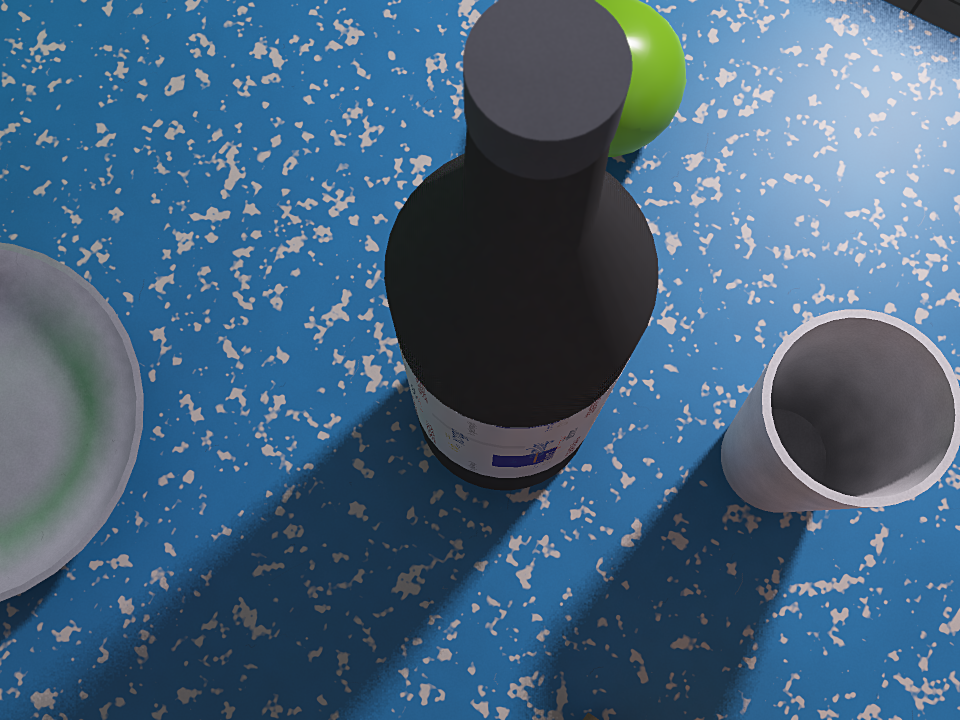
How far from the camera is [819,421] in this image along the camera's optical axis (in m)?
0.477

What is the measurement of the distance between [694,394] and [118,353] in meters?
0.248

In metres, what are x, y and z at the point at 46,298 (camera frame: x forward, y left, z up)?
(0.484, 0.187, 0.027)

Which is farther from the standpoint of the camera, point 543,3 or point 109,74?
point 109,74

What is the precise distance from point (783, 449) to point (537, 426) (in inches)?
3.61

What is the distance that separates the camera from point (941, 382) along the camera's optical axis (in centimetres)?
38.2

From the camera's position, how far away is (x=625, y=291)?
28.6cm

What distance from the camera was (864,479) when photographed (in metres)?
0.429

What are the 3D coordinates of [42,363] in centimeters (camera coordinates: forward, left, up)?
(48.9, 19.1, -0.2)

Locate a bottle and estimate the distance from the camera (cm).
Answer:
[524,250], 24.8 cm

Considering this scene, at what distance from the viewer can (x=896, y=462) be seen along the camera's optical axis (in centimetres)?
40.9

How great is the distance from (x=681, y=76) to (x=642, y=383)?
0.436ft

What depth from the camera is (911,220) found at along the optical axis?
511mm

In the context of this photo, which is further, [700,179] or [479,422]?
[700,179]

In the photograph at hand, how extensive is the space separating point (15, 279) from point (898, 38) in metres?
0.420

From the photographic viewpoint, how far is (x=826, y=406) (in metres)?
0.463

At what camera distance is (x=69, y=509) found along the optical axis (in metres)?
0.468
